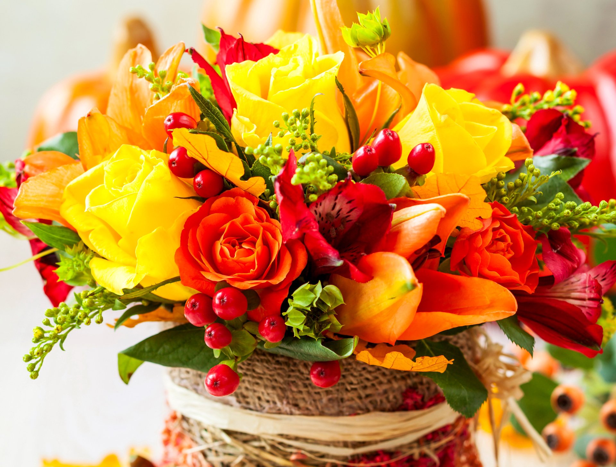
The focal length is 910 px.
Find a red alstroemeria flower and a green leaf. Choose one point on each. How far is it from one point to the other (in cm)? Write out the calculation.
Red alstroemeria flower: at (334, 222), depth ≈ 34.1 cm
Green leaf: at (175, 349), depth ≈ 38.8 cm
Offset in the image plane ≈ 8.5 cm
Depth offset = 38.8 - 34.1 = 4.7 cm
Total distance = sqrt(offset in the image plane^2 + depth offset^2) = sqrt(8.5^2 + 4.7^2) = 9.7 cm
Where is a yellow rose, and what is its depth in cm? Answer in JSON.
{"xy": [131, 220], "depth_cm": 34.4}
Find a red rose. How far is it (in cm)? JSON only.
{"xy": [238, 251], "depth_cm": 34.0}
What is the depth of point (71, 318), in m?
0.347
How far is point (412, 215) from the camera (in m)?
0.331
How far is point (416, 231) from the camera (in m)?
0.327
